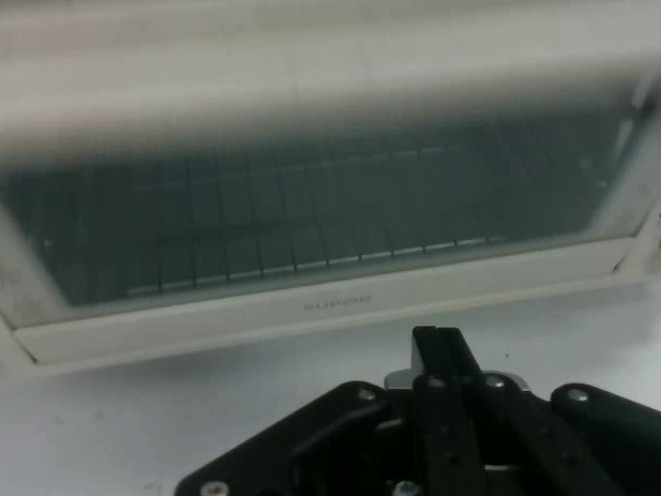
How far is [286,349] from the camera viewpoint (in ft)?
1.53

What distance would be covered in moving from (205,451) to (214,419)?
2.1cm

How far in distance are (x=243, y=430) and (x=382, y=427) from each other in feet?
1.03

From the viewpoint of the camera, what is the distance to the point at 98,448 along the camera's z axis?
42.2 cm

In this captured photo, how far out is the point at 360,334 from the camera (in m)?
0.48

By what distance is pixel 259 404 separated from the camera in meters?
0.44

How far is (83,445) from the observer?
425mm

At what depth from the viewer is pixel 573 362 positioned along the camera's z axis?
45.9 cm

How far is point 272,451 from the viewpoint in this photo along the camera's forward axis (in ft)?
0.37

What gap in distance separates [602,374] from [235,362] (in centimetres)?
25.6

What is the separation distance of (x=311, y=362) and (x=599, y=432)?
0.34 m

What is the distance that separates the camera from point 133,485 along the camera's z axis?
408mm

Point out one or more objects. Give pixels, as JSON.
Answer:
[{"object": "door glass", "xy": [310, 225]}]

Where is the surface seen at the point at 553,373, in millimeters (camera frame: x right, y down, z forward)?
(155, 87, 454)

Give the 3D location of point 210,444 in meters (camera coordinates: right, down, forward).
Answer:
(-0.078, 0.127, 0.422)
